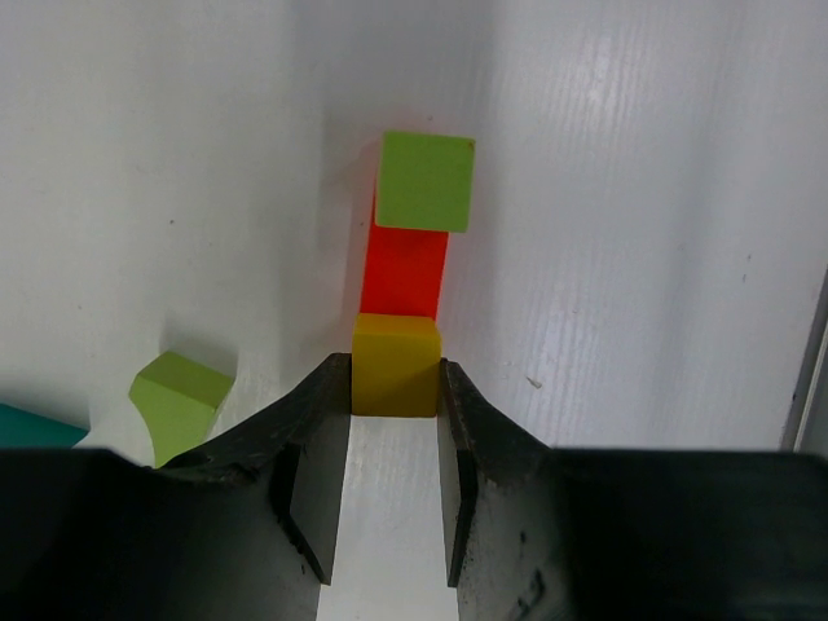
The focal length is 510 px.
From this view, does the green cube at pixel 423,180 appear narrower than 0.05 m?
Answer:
Yep.
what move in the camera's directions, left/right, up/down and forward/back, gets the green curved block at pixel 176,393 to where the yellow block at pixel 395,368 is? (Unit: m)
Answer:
0.065 m to the right, 0.009 m up, 0.009 m back.
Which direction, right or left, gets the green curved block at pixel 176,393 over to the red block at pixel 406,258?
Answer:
Right.
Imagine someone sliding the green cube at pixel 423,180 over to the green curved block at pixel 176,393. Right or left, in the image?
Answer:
Left.
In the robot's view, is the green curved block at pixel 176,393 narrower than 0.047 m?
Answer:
Yep.
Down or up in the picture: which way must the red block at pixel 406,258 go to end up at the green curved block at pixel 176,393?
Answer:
Down.
